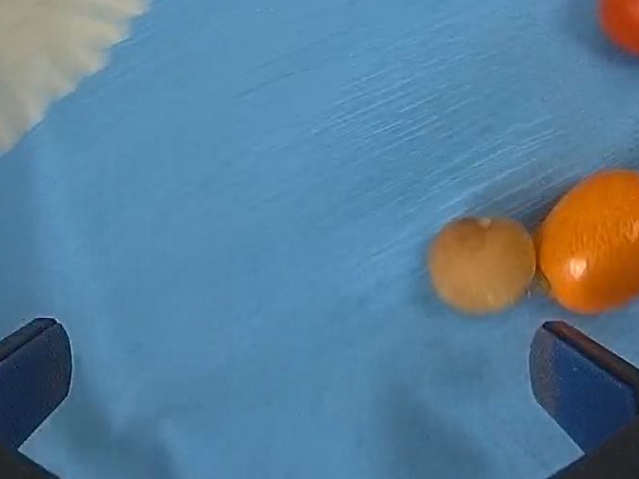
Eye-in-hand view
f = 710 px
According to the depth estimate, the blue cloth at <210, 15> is 0.25m from the camera.
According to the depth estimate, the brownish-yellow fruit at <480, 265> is 0.17m from the camera.
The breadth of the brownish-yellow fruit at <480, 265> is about 0.03m.
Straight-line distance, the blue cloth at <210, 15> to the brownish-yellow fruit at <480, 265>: 0.13m.
